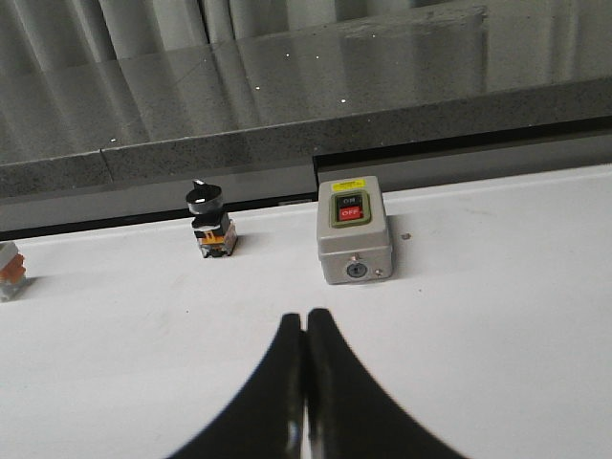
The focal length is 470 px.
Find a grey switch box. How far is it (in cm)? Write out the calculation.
Location: (354, 239)
Opposite edges: (316, 235), (386, 225)
Size in the image = sqrt((386 - 316)^2 + (235 - 225)^2) = 71 px
True size ≈ 5.6 cm
Depth = focal length * true size / size in the image = 470 * 5.6 / 71 = 37.1 cm
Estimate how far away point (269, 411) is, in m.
0.072
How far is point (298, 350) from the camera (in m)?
0.091
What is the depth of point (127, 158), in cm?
50.5
